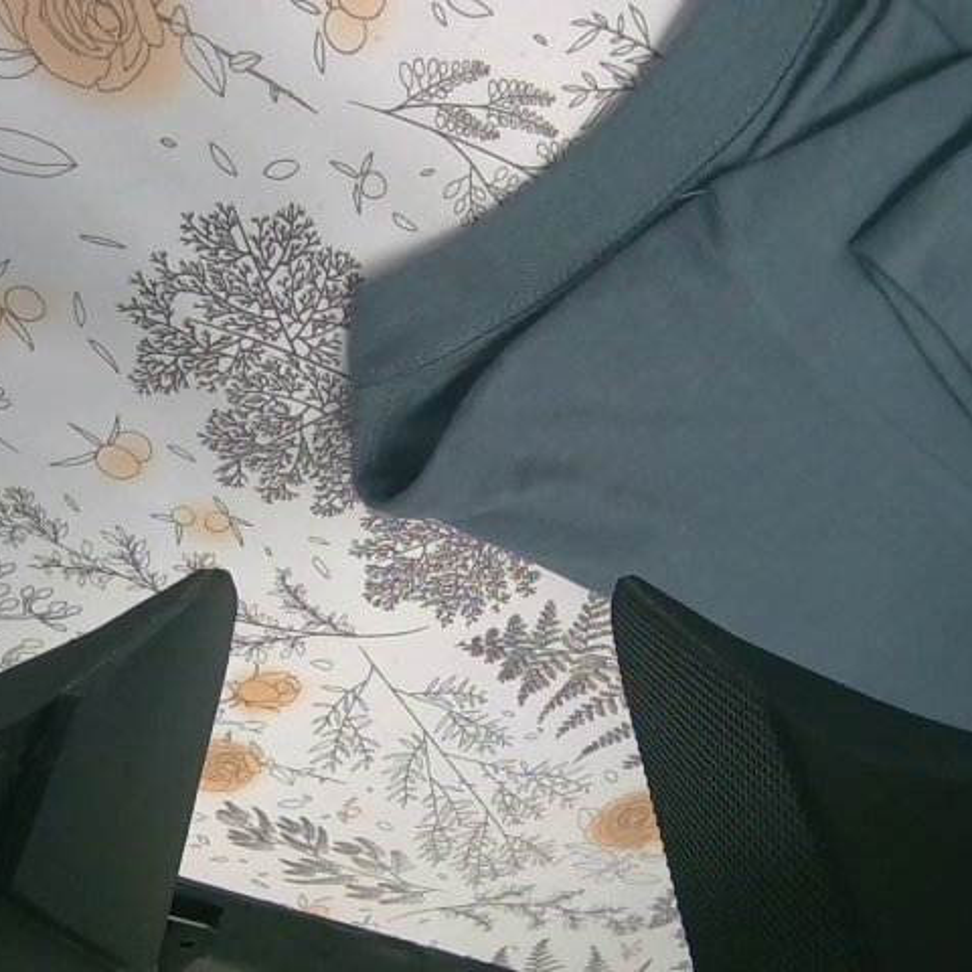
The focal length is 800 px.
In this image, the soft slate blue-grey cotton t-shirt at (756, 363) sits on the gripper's right.
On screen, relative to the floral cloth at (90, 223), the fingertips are lower.
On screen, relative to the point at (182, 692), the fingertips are higher.
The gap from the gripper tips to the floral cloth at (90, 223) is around 4.1 inches.
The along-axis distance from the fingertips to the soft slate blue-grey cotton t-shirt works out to 2.8 inches.
